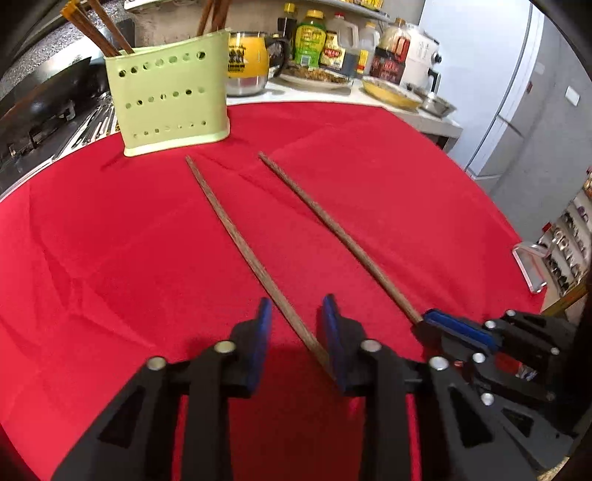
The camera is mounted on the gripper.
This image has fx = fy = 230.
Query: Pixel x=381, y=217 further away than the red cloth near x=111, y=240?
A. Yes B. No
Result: A
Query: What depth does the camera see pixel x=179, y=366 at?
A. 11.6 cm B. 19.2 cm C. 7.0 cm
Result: C
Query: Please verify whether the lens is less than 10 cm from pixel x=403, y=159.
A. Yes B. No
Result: B
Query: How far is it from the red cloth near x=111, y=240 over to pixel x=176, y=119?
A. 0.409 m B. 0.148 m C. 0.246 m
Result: B
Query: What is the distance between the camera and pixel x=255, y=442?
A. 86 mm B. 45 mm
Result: A
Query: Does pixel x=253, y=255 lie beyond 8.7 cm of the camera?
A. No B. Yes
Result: B
